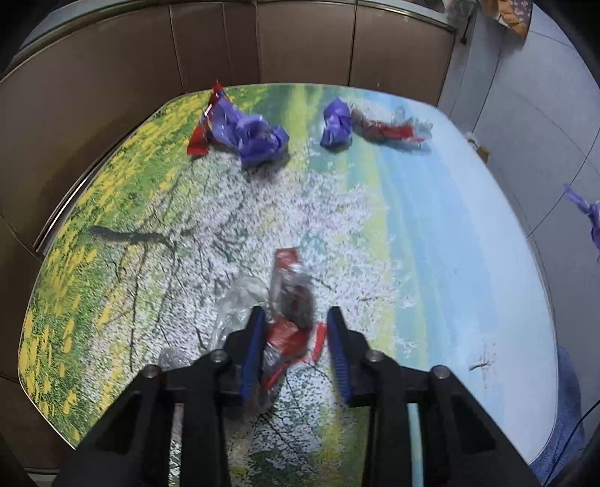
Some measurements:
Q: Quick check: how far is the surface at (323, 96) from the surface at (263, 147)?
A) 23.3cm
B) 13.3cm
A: A)
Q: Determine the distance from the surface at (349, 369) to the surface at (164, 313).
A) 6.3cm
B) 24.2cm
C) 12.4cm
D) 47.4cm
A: C)
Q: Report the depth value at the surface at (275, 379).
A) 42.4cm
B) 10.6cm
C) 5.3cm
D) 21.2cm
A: B)
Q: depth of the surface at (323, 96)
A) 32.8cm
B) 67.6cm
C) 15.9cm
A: A)
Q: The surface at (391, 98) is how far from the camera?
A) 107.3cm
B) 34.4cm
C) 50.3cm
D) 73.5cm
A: B)
